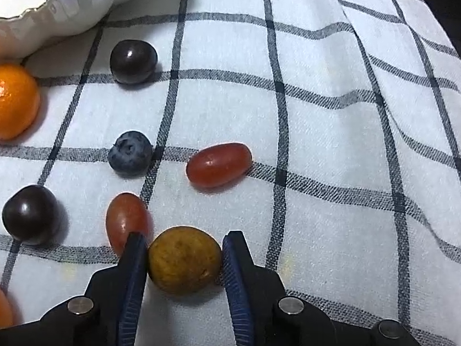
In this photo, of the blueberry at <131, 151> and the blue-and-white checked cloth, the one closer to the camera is the blueberry.
